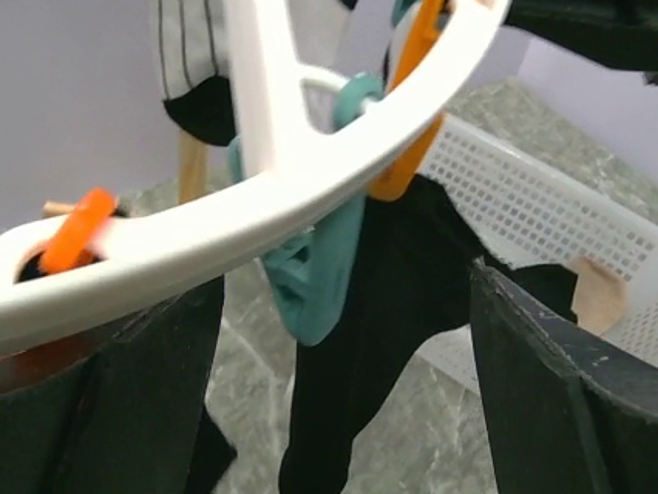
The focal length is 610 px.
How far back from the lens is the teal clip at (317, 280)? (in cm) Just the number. 14.6
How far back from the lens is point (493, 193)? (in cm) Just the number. 66.0
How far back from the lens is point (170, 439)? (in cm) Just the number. 11.4
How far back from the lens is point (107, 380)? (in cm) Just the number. 8.4
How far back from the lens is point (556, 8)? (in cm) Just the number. 16.8
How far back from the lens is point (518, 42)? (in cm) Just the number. 91.8
